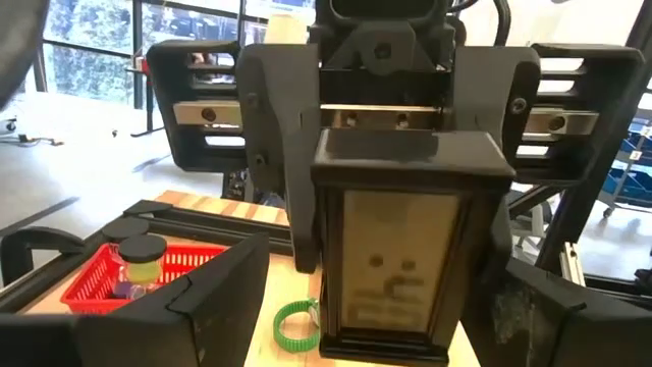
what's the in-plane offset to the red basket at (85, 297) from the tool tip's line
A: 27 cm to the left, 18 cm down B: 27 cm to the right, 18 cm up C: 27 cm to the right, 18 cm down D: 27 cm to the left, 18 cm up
A
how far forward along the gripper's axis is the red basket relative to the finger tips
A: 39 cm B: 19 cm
B
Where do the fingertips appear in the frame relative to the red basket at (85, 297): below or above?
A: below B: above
B
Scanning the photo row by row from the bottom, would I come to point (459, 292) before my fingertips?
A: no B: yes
B
